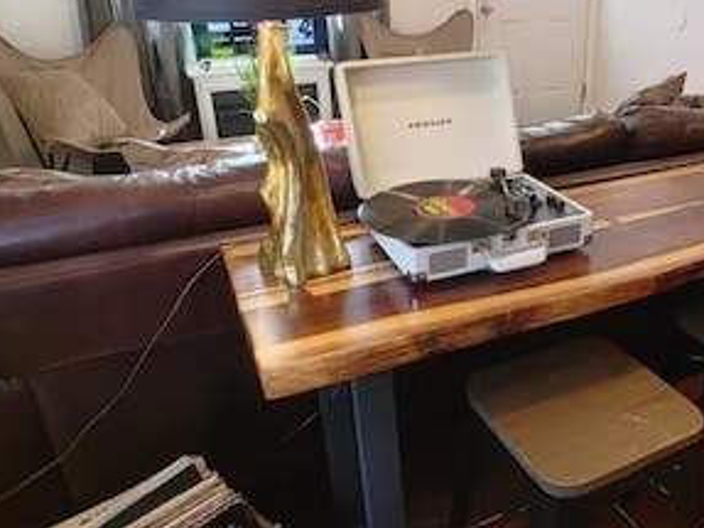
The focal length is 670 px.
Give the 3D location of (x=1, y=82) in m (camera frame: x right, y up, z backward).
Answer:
(-1.48, 0.80, -3.32)

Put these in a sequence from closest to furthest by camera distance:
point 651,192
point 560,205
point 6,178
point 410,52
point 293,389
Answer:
point 293,389 → point 560,205 → point 651,192 → point 6,178 → point 410,52

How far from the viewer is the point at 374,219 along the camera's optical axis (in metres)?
1.09

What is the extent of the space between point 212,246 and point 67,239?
10.5 inches

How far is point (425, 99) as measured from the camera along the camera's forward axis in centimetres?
127

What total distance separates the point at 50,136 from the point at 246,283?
2.44 m

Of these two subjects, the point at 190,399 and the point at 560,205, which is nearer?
the point at 560,205

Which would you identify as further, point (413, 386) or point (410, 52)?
point (410, 52)

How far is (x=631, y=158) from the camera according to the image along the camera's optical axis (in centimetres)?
164

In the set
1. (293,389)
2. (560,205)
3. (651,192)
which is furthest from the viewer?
(651,192)

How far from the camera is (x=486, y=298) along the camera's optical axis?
3.30 feet

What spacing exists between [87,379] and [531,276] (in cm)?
90

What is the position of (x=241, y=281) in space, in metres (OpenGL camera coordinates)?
(-0.17, -0.03, -1.19)

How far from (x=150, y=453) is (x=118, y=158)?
2.04 m

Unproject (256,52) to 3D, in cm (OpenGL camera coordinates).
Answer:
(-14, 34, -112)

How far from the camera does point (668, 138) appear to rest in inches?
64.1

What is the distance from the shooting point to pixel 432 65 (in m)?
1.27

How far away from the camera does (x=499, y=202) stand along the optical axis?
111 centimetres

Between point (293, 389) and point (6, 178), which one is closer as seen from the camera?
point (293, 389)

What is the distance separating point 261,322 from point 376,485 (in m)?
0.38

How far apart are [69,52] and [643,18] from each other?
11.5ft

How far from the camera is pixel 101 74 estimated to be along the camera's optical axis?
3.64 m

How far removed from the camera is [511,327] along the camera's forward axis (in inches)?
38.7
